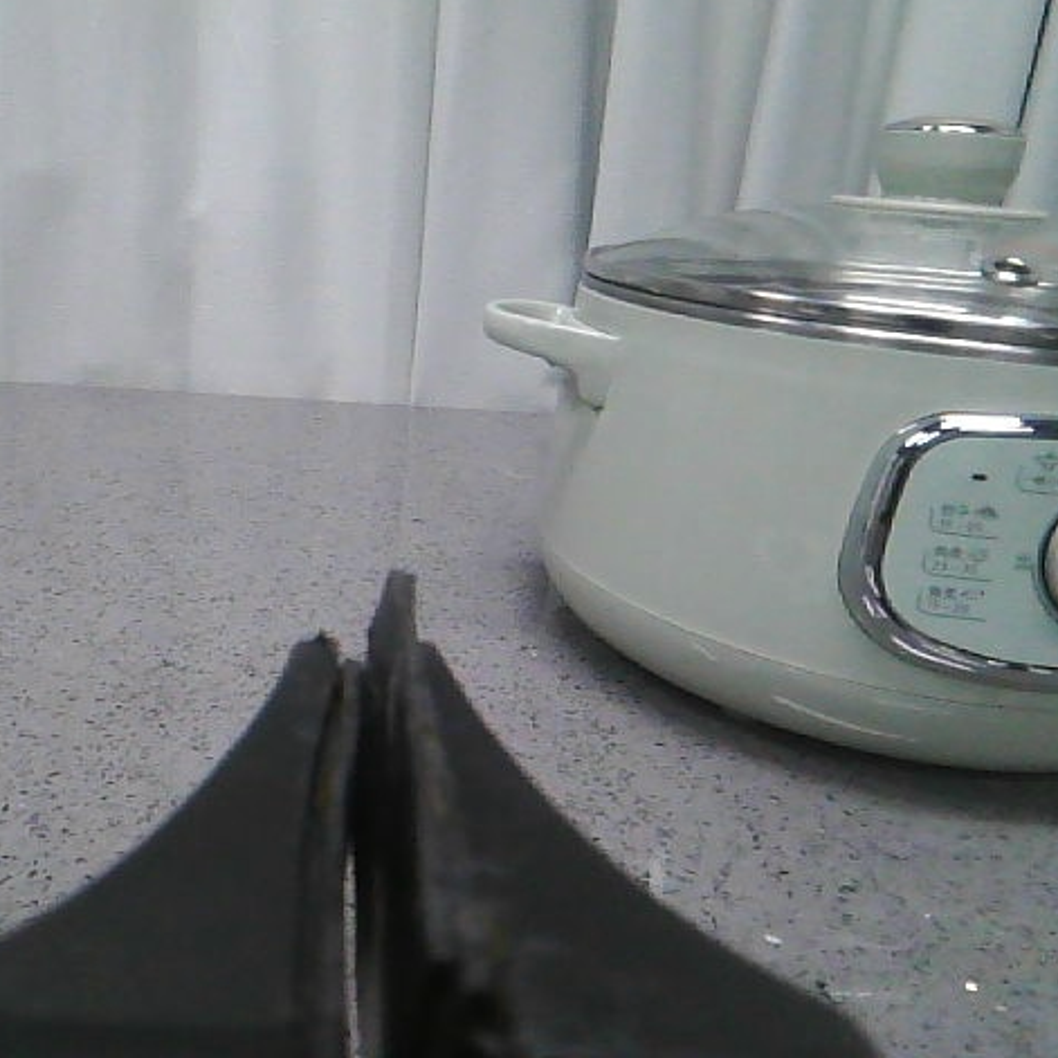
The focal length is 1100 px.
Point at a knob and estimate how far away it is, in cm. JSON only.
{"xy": [949, 158], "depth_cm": 36.8}
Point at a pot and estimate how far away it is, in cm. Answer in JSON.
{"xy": [780, 522], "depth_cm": 31.4}
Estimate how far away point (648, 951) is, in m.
0.064
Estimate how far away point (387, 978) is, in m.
0.087
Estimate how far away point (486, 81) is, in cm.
72.8
